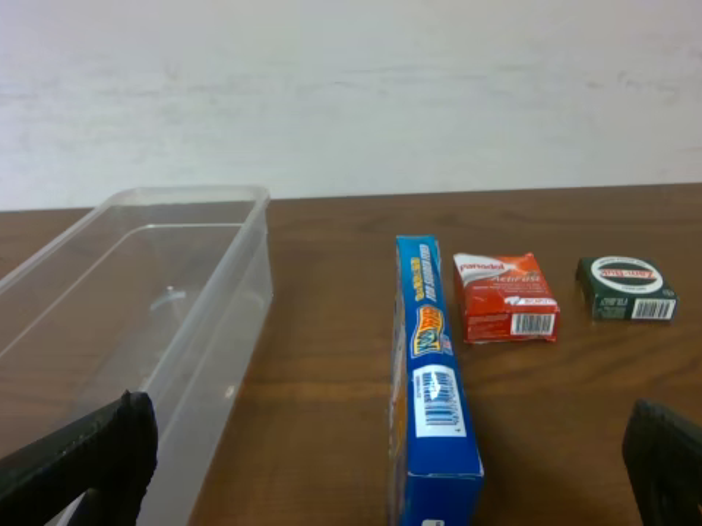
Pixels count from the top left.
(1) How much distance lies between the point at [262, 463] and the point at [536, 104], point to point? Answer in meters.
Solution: 0.489
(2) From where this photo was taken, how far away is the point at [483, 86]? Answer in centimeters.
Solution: 53.9
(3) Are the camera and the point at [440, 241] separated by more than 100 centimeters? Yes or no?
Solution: No
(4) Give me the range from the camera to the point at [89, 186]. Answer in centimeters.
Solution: 61.1
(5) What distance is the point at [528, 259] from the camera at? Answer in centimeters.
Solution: 39.5
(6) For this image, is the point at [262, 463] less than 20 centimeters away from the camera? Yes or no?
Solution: No
